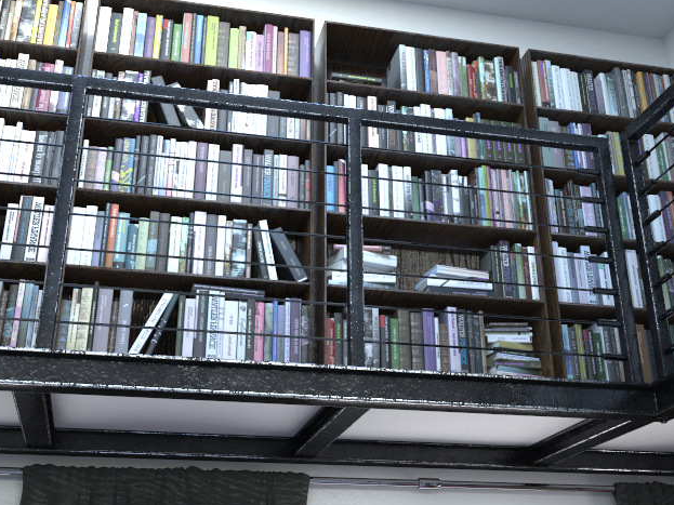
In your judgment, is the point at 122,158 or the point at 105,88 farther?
the point at 122,158

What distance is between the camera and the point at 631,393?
2846 millimetres

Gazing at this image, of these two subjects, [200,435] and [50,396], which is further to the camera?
[200,435]

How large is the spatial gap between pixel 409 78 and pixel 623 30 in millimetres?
1346

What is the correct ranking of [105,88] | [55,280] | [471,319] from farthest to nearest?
[471,319]
[105,88]
[55,280]

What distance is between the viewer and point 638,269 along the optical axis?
3.81 m

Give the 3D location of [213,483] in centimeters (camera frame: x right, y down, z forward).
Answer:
(-41, 77, 329)

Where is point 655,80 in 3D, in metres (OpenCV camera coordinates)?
(1.42, -0.77, 4.21)

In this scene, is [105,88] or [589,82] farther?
[589,82]

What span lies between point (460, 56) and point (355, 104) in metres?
0.55

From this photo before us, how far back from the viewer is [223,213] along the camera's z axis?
11.6 feet

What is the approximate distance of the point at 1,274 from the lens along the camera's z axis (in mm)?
3311

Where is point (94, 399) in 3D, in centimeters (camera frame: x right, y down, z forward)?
(-72, 43, 291)

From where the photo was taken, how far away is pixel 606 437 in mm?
3148

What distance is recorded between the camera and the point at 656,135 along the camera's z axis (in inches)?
165

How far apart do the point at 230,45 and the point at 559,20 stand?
1.69 m

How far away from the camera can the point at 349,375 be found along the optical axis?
2667 mm

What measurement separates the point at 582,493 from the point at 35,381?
2172 mm

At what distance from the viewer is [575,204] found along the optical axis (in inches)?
152

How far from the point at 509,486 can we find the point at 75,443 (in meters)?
1.53

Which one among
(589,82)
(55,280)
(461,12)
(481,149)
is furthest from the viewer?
(461,12)

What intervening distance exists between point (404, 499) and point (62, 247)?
162 centimetres

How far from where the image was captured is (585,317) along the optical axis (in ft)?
12.4
